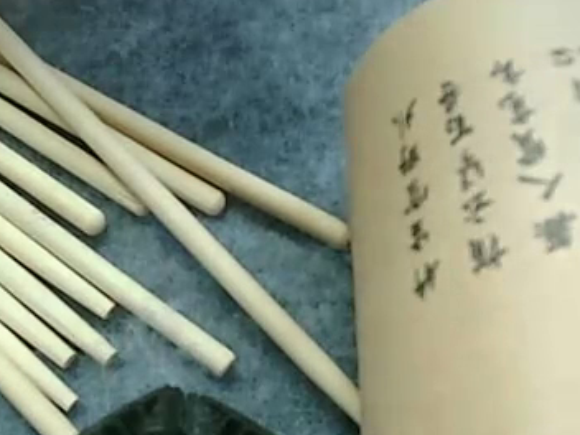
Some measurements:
The lettered cup at (542,302) is at a depth of 3.5 inches.
The distance from the camera to the spot at (48,35) comes out to 6.9 inches.
From the viewpoint of this photo, the spot at (142,99) is 6.6 inches away.
The camera is separated from the spot at (392,111) by 4.6 inches.
Along the camera's viewing axis, the spot at (374,68) is 4.8 inches out.
Relative to the camera, the spot at (397,219) sits at a depth of 4.2 inches.
